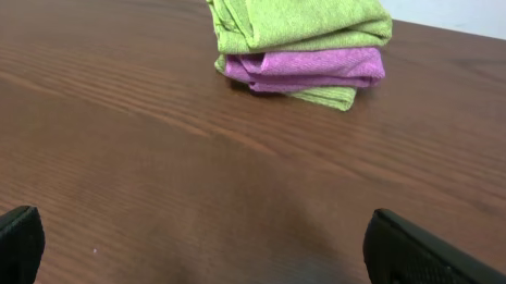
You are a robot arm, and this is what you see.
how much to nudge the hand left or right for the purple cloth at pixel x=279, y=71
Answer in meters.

I need to move sideways to line up with the purple cloth at pixel x=279, y=71, and the move is 0.072 m to the right.

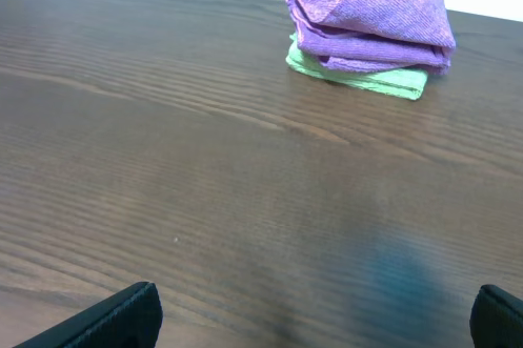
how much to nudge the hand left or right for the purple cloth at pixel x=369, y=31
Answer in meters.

I need to move sideways to line up with the purple cloth at pixel x=369, y=31, and the move is 0.051 m to the right.

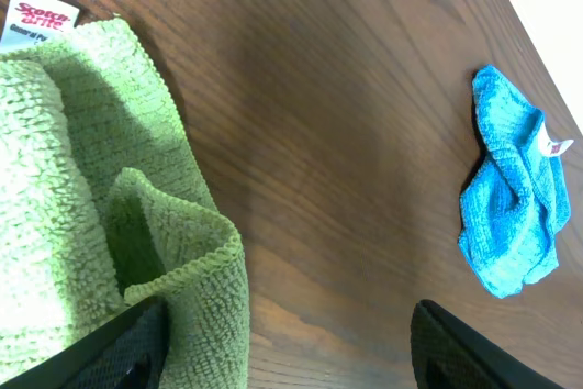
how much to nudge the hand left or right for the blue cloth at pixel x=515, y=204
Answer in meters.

I need to move sideways to line up with the blue cloth at pixel x=515, y=204, and the move is 0.185 m to the right.

